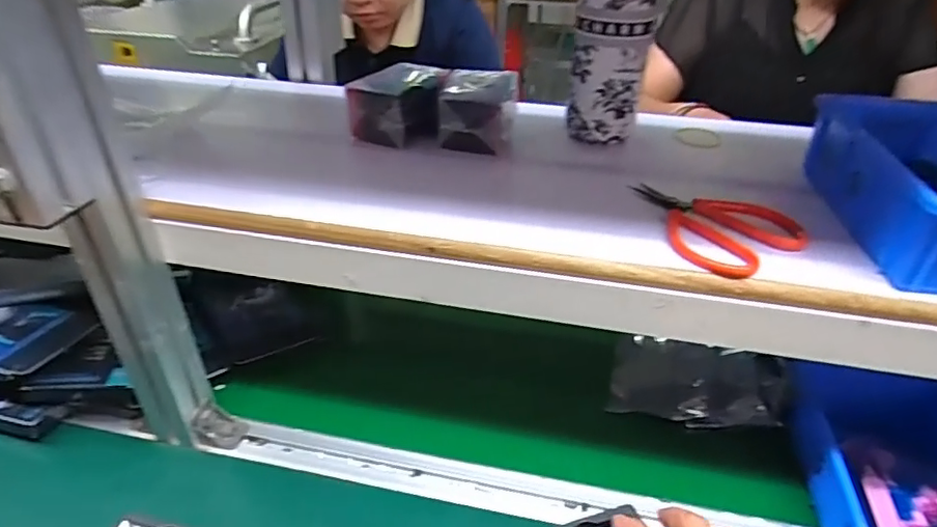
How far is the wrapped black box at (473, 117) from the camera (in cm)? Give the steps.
Edge pixels: (477, 70), (477, 153)
Physical size across the line of sight ≈ 7.6 cm
Size in the image = 153 − 70 = 83 px
Focal length ≈ 580 px
Distance from the camera = focal length × physical size ÷ size in the image = 580 × 7.6 ÷ 83 = 53.1 cm
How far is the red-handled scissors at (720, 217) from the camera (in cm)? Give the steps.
Edge pixels: (642, 197), (802, 227)
Physical size across the line of sight ≈ 11.8 cm
Size in the image = √((802 − 642)² + (227 − 197)²) = 163 px
Distance from the camera = focal length × physical size ÷ size in the image = 580 × 11.8 ÷ 163 = 42.0 cm
